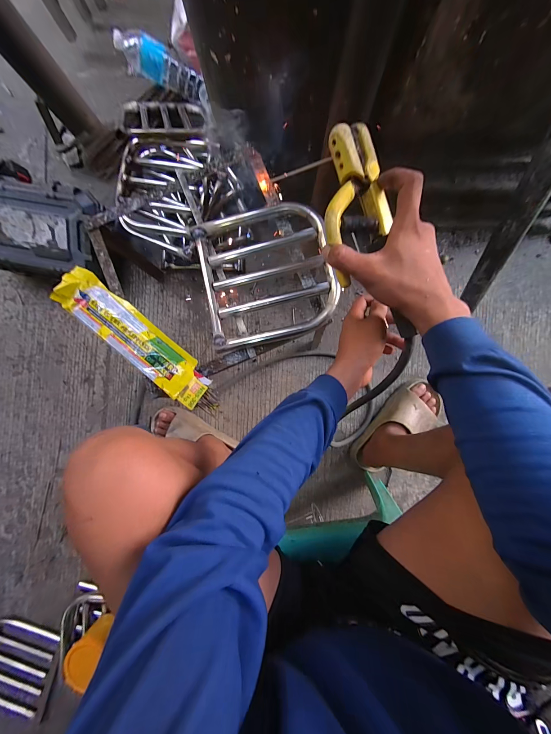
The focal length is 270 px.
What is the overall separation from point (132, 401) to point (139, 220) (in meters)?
0.490

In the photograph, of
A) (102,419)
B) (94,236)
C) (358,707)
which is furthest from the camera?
(102,419)

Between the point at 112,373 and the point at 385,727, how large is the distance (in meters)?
0.874

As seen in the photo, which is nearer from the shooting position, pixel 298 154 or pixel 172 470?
pixel 172 470

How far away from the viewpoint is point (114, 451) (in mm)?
264

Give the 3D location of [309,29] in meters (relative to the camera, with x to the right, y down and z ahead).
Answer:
(0.053, -0.534, 0.440)

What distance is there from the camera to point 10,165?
27.90 inches

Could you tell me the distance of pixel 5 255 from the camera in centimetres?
72.4

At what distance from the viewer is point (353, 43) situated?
34.4 centimetres

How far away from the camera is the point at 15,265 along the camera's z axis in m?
0.735

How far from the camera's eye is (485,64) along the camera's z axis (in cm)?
47.4

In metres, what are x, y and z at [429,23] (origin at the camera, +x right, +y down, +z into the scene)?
(0.231, -0.516, 0.422)

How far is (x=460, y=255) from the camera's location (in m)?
0.776

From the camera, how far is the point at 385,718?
0.193 metres

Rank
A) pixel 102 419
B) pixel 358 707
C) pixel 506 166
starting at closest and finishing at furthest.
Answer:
pixel 358 707 < pixel 506 166 < pixel 102 419

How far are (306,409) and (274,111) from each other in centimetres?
56.6

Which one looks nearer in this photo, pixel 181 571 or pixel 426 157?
pixel 181 571

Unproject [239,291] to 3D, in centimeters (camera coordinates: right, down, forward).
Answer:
(-10.6, -22.1, 79.8)

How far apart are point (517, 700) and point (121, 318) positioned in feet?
2.400

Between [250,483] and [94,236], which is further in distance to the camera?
[94,236]

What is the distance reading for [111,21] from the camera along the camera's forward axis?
0.893 metres

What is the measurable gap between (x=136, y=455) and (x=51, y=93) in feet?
3.167

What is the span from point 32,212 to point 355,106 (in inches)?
30.27
